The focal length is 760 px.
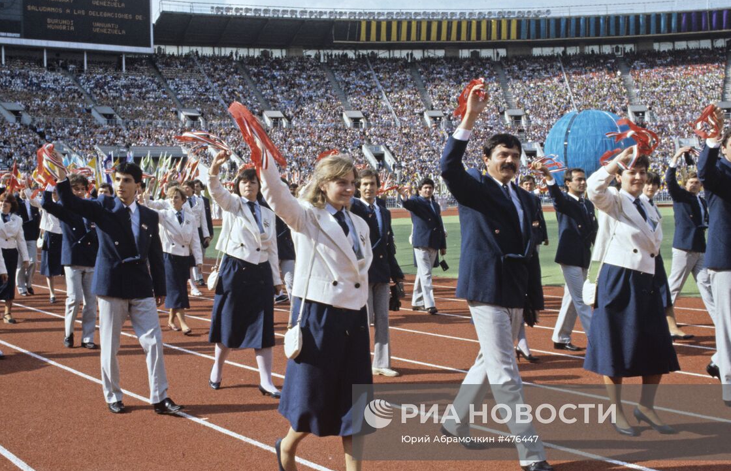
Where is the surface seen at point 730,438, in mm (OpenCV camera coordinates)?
(2452, 1365, 5155)

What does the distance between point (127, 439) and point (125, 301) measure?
1.23 meters

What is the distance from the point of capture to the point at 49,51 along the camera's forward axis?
50337 millimetres

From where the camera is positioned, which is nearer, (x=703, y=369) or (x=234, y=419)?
(x=234, y=419)

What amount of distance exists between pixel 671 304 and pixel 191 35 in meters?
53.8

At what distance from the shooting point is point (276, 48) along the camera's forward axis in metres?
60.9

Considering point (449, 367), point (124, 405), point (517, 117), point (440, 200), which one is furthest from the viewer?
point (517, 117)

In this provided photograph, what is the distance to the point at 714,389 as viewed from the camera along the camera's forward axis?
6524mm

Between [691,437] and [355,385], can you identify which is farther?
[691,437]

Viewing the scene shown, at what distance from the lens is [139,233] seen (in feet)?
21.1

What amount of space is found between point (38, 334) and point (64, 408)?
407cm

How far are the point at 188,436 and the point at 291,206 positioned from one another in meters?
2.38

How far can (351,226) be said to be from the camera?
13.9 ft

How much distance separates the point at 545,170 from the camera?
577 cm

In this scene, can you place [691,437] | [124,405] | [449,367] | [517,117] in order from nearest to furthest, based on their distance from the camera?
[691,437], [124,405], [449,367], [517,117]

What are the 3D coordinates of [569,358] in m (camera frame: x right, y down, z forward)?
(2.12, 1.29, 7.97)

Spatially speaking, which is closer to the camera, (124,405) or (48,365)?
(124,405)

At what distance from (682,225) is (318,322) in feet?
21.8

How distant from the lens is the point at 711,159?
5682 mm

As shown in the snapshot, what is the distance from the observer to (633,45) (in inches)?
2497

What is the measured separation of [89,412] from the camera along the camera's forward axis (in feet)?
20.1

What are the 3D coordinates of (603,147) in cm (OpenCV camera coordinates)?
(1194, -442, 3831)

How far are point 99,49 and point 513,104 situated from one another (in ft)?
96.6
